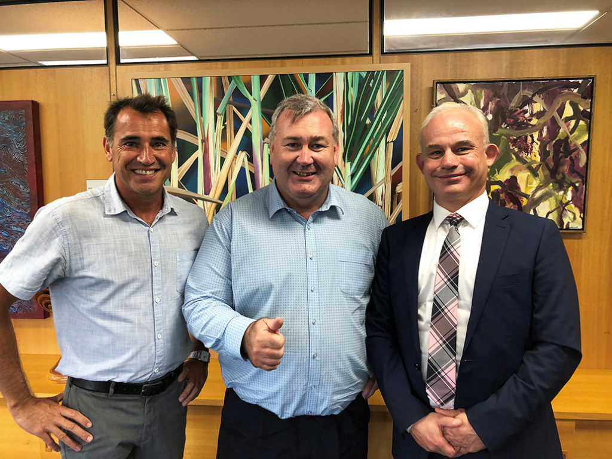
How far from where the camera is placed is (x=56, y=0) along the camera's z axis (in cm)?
243

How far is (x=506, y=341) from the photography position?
4.18 feet

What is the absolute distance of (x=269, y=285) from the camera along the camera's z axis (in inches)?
58.0

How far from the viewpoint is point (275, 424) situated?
1.49 m

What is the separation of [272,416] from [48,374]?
5.56ft

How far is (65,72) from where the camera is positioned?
246 centimetres

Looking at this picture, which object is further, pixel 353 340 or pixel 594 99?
pixel 594 99

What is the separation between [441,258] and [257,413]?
3.07 ft

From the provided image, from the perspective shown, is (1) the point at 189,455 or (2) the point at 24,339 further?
(2) the point at 24,339

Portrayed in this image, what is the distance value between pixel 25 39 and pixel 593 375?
13.6 ft

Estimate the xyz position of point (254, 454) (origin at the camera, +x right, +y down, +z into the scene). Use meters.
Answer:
(-0.20, 0.89, 1.50)

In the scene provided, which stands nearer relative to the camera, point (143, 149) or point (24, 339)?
point (143, 149)

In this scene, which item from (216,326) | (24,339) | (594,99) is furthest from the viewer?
(24,339)

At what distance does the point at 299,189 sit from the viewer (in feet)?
4.73

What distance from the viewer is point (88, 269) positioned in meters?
1.45

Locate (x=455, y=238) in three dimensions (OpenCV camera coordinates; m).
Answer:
(0.54, 0.03, 1.39)

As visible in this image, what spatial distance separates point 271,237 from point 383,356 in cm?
63

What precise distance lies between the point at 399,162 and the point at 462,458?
4.93 feet

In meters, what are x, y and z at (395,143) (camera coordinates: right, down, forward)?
(0.53, -0.51, 2.24)

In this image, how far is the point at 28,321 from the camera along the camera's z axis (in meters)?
2.64

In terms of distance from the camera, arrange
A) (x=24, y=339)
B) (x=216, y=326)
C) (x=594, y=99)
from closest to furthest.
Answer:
(x=216, y=326) < (x=594, y=99) < (x=24, y=339)

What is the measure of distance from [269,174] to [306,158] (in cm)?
94

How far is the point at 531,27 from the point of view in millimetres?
2199
